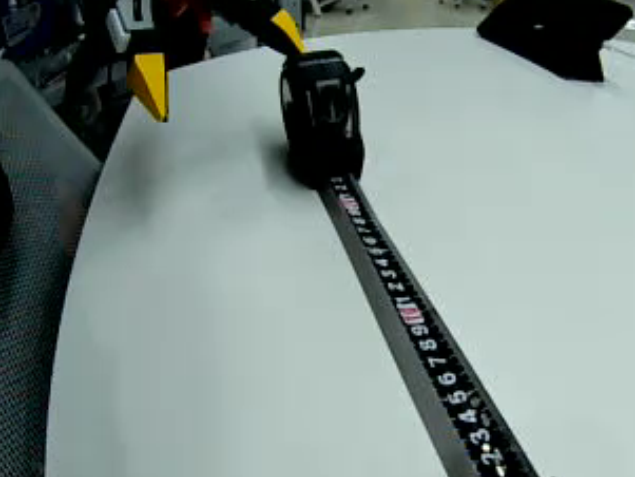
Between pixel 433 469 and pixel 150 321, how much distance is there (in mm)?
169

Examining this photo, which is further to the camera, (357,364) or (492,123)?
(492,123)

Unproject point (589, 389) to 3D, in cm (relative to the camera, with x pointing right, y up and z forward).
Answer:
(12.7, -6.9, 17.4)

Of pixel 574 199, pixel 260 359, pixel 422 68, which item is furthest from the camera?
pixel 422 68

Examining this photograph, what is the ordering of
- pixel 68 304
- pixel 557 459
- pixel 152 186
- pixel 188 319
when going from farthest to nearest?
pixel 152 186 → pixel 68 304 → pixel 188 319 → pixel 557 459

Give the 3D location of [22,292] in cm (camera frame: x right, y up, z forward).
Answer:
(-21.4, -2.8, 26.9)

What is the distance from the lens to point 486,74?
48.4 cm

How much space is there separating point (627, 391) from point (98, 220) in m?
0.372

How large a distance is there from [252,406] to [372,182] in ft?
0.600

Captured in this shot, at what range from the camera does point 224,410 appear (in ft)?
0.626

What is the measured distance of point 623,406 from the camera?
6.41 inches

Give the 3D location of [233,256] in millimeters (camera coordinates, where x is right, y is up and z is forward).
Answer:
(-52, -10, 270)

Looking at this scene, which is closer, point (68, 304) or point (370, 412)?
point (370, 412)

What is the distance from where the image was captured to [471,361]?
0.195 meters

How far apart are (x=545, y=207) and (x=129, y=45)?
306 mm

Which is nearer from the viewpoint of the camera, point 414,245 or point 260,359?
point 260,359

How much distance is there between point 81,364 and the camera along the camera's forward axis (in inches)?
8.67

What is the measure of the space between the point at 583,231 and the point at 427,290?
0.407 feet

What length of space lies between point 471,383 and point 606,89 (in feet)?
1.610

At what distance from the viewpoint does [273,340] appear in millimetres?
218

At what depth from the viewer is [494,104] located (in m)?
0.414

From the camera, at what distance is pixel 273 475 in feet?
0.539

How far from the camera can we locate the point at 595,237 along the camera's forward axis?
254mm
